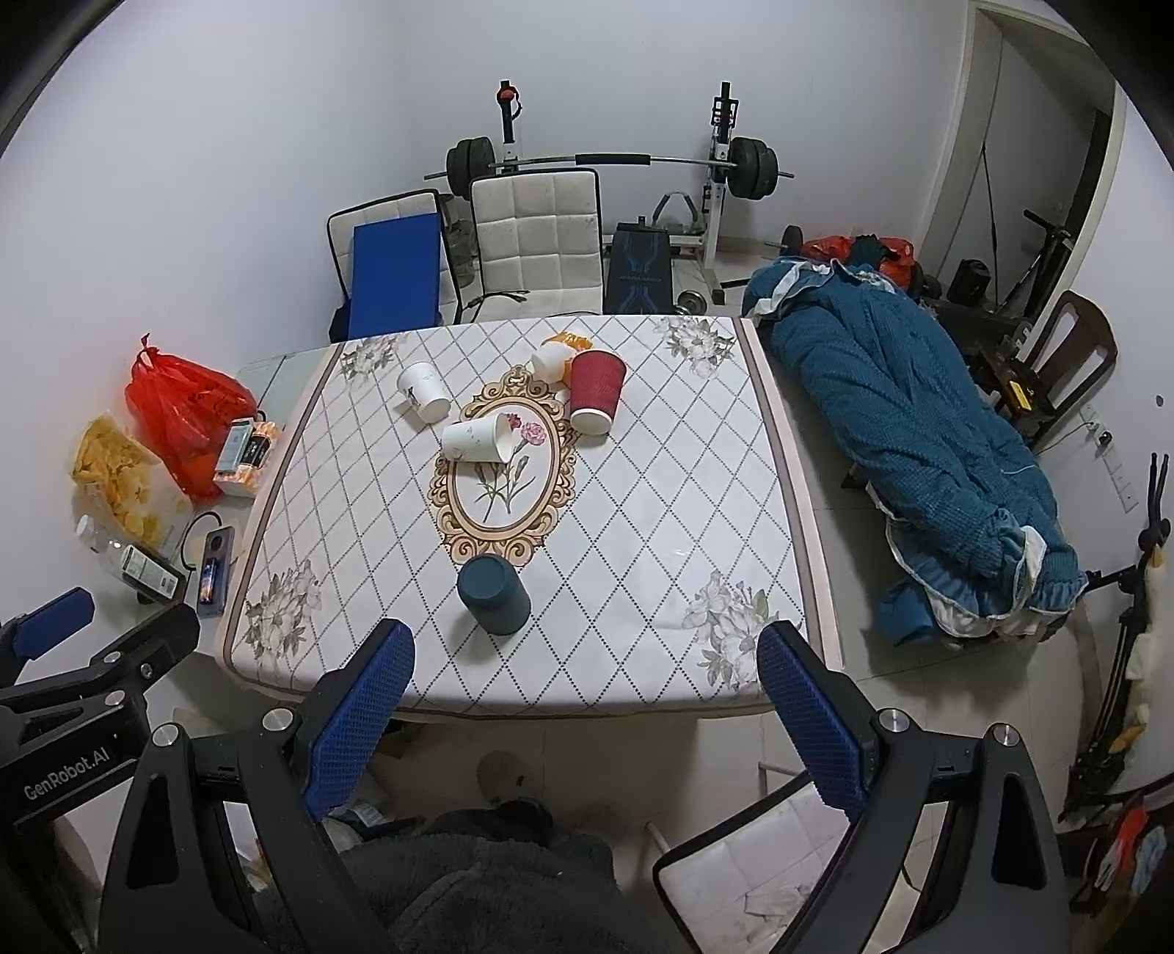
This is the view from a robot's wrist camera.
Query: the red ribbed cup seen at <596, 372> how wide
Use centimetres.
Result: 7.1 centimetres
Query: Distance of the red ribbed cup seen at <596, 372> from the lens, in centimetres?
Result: 63.9 centimetres
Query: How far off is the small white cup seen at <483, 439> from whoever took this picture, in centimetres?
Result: 60.0 centimetres
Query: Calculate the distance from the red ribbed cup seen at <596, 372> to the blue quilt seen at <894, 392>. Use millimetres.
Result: 1099 millimetres
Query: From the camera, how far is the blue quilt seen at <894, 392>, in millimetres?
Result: 1150 millimetres
